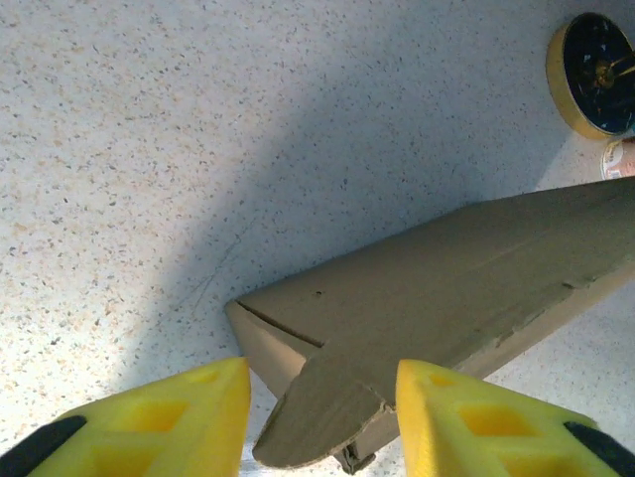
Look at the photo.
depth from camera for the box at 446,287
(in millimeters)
It's about 182 millimeters away.
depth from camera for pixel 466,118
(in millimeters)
It's about 406 millimeters away.
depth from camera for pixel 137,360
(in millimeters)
It's about 269 millimeters away.
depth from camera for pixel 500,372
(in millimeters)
It's about 395 millimeters away.
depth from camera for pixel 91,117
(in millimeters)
It's about 270 millimeters away.
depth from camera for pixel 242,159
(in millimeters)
It's about 309 millimeters away.
